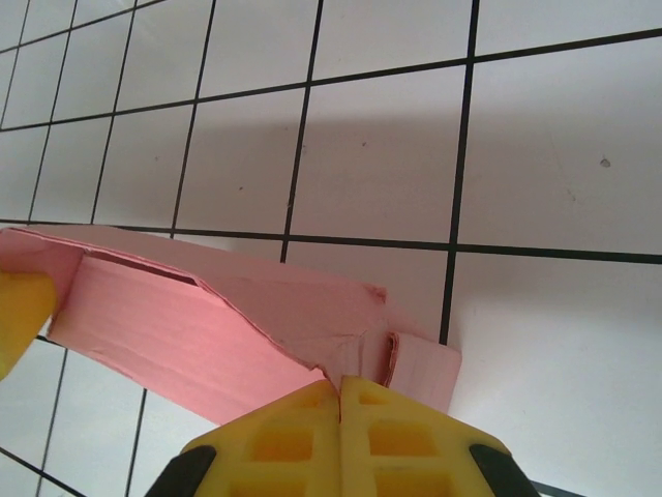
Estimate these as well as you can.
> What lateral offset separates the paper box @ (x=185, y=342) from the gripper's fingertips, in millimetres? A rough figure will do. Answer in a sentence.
Laterally, the paper box @ (x=185, y=342) lies away from the gripper tips by 55 mm to the left.
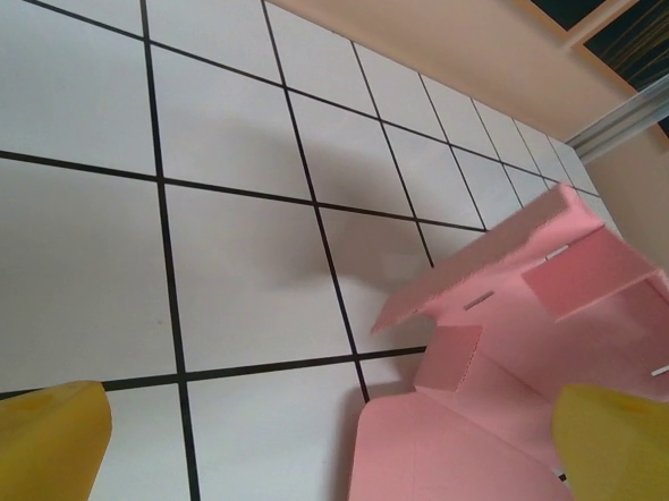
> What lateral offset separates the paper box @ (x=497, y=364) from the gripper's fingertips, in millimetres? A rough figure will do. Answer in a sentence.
Laterally, the paper box @ (x=497, y=364) lies away from the gripper tips by 96 mm to the right.
